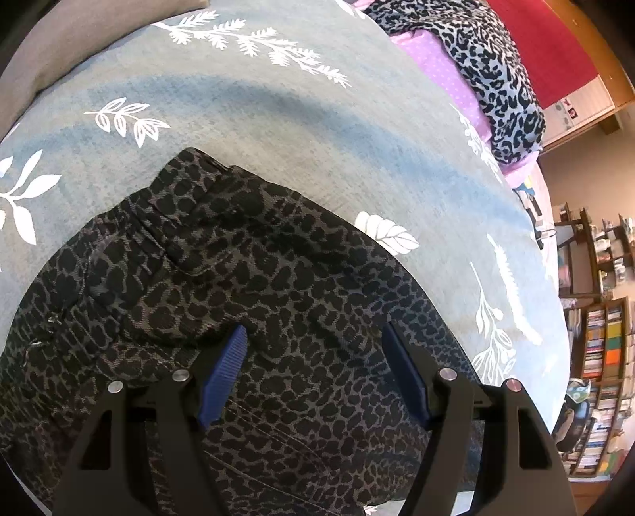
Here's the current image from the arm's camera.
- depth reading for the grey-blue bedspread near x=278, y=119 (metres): 0.16
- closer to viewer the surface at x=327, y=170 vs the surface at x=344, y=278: surface at x=344, y=278
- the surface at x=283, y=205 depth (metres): 0.12
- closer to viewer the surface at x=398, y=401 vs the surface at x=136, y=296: surface at x=136, y=296
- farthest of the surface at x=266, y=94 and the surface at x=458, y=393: surface at x=266, y=94
